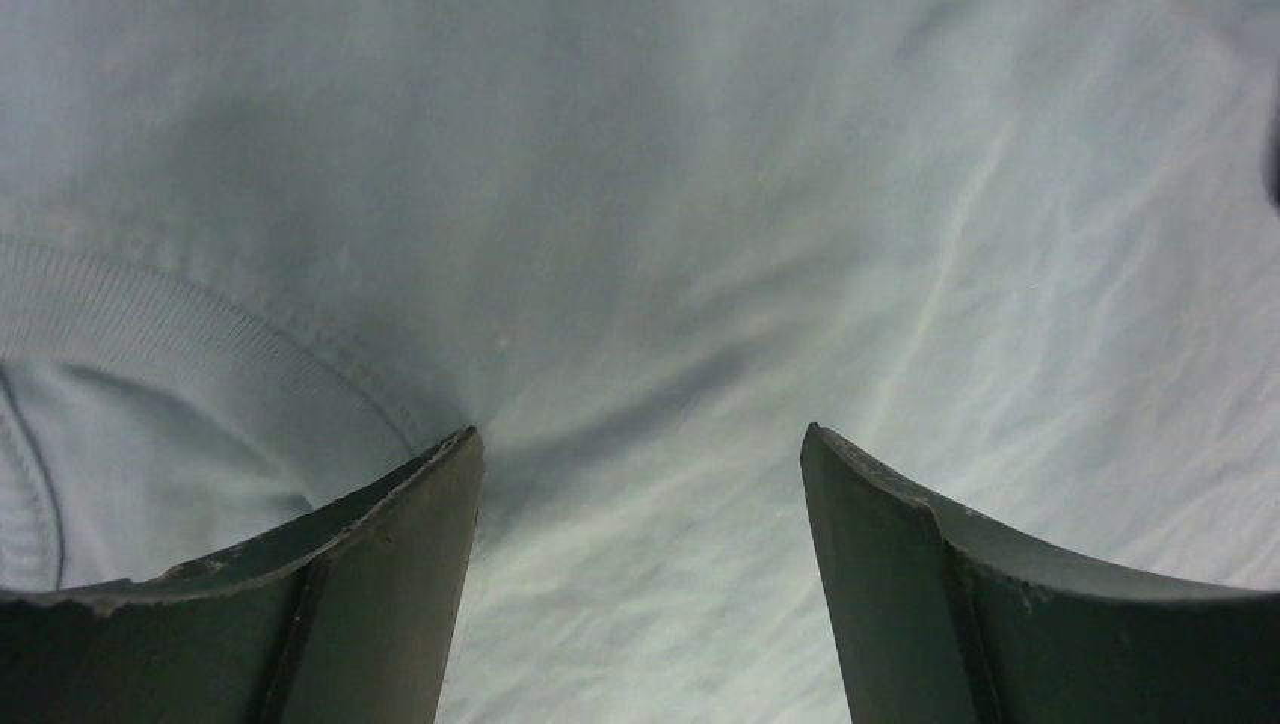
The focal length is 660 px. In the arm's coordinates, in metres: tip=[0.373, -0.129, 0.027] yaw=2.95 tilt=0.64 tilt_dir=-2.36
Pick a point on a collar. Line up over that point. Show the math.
Collar: pixel (196, 340)
Going straight down, the gripper lands at: (615, 416)
Error right in the picture ≈ -0.083 m
Error up in the picture ≈ 0.031 m
Picture right, in the arm's axes = (cos(yaw), sin(yaw)) = (cos(2.95), sin(2.95)) = (-0.982, 0.190)
Picture up, in the arm's axes = (-sin(yaw), cos(yaw)) = (-0.190, -0.982)
Move = error right × picture right + error up × picture up = -0.083 × (-0.982, 0.190) + 0.031 × (-0.190, -0.982) = (0.076, -0.046) m
New position = tip + move = (0.373, -0.129) + (0.076, -0.046) = (0.449, -0.175) m
Length of the move = √(0.076² + (-0.046)²) = 0.089 m
Already lined up (within 0.02 m)? 0.089 ≥ 0.02, so no
